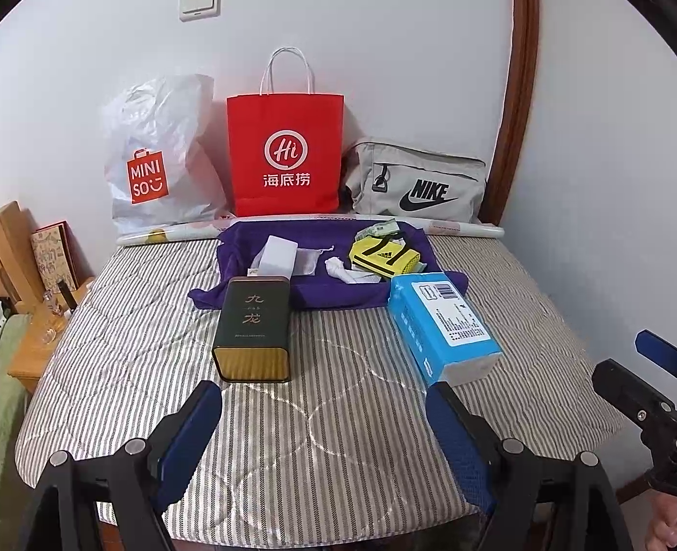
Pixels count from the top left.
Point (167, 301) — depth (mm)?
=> It's roughly 410 mm from the lens.
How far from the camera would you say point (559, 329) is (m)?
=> That's 0.438 m.
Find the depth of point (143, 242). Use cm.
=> Maybe 52.0 cm.
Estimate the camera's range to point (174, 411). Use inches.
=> It's 10.5 in away.
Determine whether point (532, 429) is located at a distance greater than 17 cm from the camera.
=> yes
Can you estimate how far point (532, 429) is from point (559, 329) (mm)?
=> It comes to 248 mm.
